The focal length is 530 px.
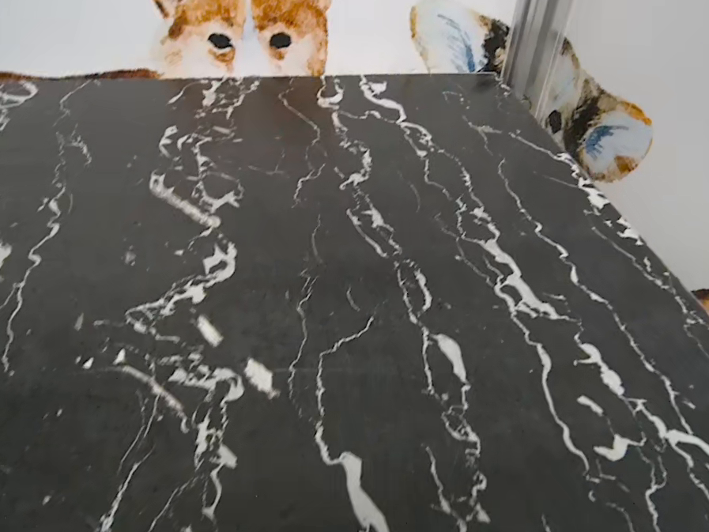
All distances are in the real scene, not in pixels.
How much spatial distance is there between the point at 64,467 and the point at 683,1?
41.3 cm

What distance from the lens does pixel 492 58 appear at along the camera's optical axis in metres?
0.485

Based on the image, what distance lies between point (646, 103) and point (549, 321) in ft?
0.678

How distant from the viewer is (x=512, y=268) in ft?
0.927

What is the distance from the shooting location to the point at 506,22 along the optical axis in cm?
46.7

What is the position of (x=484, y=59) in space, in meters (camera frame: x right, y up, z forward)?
(0.122, 0.179, 0.486)

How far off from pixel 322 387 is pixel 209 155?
0.181m

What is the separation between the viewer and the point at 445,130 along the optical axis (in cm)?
38.5

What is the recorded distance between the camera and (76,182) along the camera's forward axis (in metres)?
0.317

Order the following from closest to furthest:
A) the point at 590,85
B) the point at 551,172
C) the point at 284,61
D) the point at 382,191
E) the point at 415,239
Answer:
the point at 415,239 < the point at 382,191 < the point at 551,172 < the point at 590,85 < the point at 284,61

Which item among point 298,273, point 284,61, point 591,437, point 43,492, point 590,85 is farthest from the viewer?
point 284,61

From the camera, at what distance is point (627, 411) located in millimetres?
222

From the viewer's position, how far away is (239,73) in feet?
1.475

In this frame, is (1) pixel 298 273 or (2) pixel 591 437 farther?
(1) pixel 298 273

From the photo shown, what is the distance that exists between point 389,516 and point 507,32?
42.0 centimetres

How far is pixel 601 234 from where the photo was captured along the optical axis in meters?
0.306

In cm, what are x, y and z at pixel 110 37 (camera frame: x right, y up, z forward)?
(-17.9, 15.9, 41.6)

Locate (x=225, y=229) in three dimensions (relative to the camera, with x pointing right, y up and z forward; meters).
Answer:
(-0.068, 0.018, 0.294)

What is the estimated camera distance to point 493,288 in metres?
0.272

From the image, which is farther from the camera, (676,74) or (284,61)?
(284,61)

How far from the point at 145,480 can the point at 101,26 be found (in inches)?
13.26

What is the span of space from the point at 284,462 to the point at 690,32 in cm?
34.6

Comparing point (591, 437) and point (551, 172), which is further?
point (551, 172)
